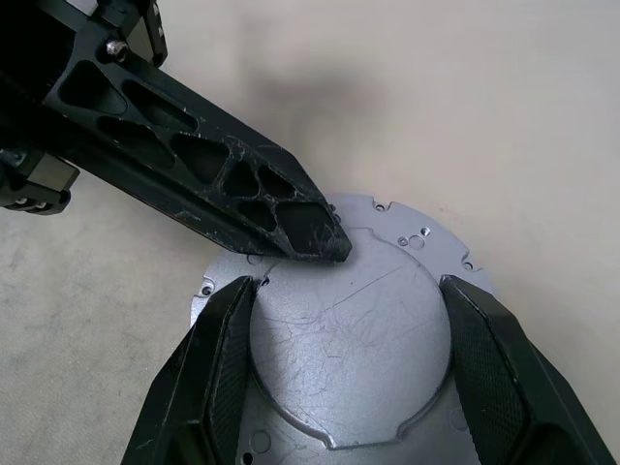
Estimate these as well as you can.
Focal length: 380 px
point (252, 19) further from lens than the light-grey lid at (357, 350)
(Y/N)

Y

